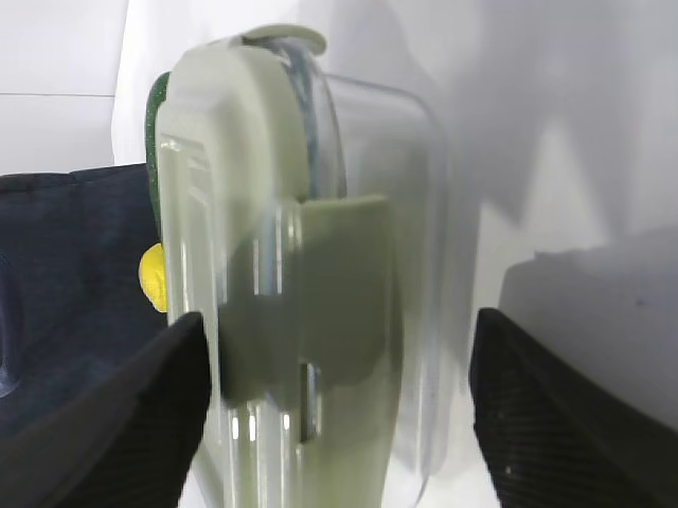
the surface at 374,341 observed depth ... 9.9 centimeters
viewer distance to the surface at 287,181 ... 9.3 centimeters
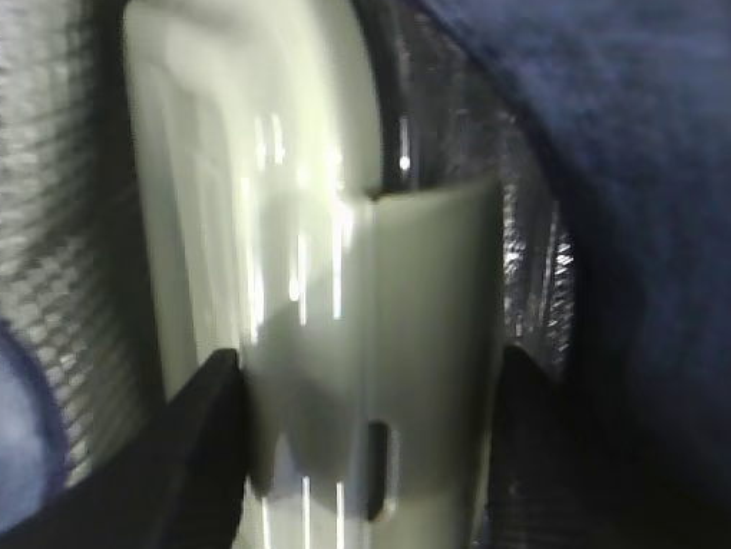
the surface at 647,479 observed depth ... 8.0 centimeters
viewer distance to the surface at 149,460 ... 8.4 centimeters
